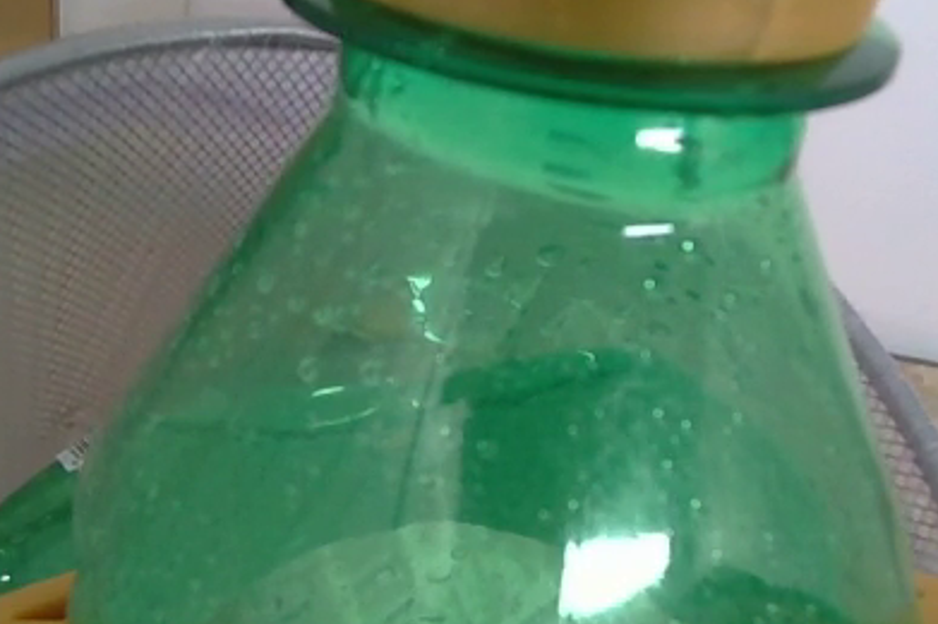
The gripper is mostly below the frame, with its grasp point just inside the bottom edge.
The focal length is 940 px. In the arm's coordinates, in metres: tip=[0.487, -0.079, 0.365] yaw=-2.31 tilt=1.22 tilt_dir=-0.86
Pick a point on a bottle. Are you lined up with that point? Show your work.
Bottle: at (488, 526)
Spot straight below the gripper: (461, 597)
Offset right in the image ≈ -0.011 m, ignoring height (the point only appears right of the landing spot because of the viewpoint)
Offset up in the image ≈ -0.013 m, ignoring height (the point only appears above the landing spot because of the viewpoint)
Image right, in the arm's axes = (cos(yaw), sin(yaw)) = (cos(-2.31), sin(-2.31)) = (-0.674, -0.739)
Image up, in the arm's axes = (-sin(yaw), cos(yaw)) = (0.739, -0.674)
Move = offset right × image right + offset up × image up = -0.011 × (-0.674, -0.739) + (-0.013) × (0.739, -0.674) = (-0.002, 0.017) m
Target = tip + move = (0.487, -0.079) + (-0.002, 0.017) = (0.485, -0.062) m
Distance to move = √((-0.002)² + 0.017²) = 0.017 m
Lined up (within 0.02 m)? 0.017 < 0.02, so yes
